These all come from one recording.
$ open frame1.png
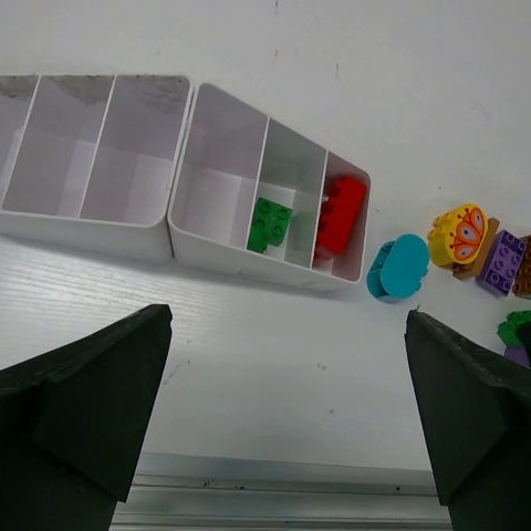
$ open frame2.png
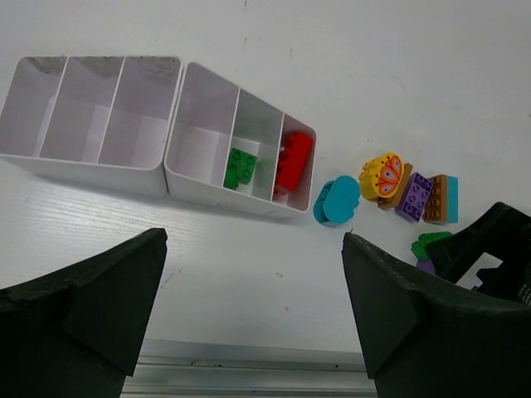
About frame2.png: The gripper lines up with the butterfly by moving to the right.
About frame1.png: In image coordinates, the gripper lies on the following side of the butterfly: left.
